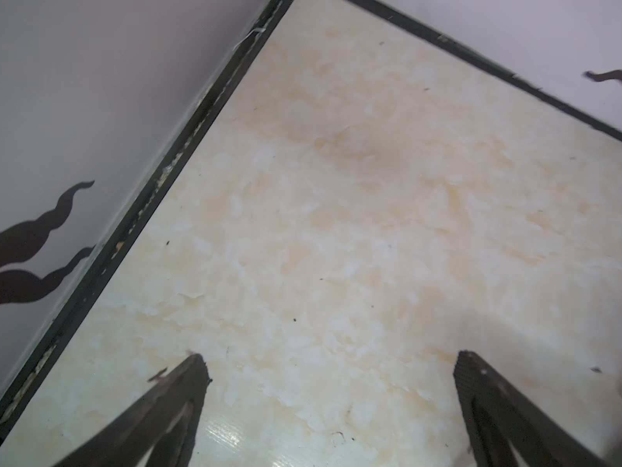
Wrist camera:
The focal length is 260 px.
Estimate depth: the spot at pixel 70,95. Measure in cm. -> around 24.6 cm
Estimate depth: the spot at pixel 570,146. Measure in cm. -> around 33.2 cm
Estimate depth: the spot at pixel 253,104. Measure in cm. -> around 33.9 cm
